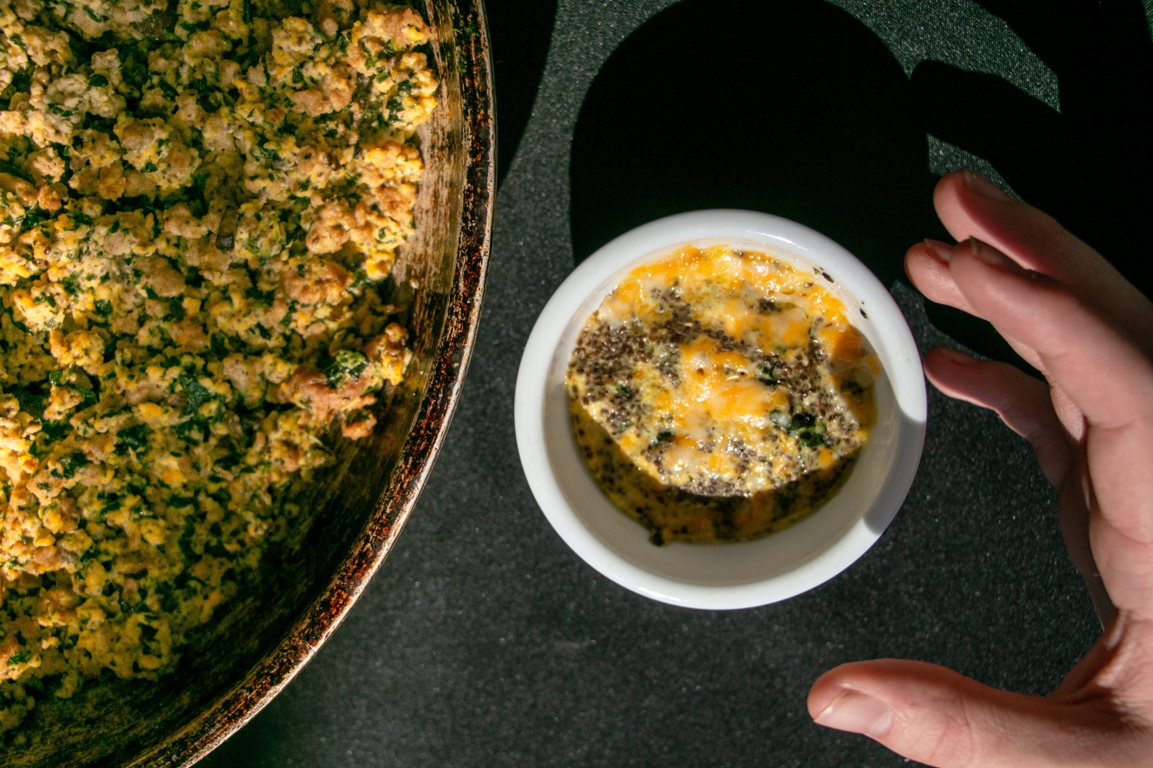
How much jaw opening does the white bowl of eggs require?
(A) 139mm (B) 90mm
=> B
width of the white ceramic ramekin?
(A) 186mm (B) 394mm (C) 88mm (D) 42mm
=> C
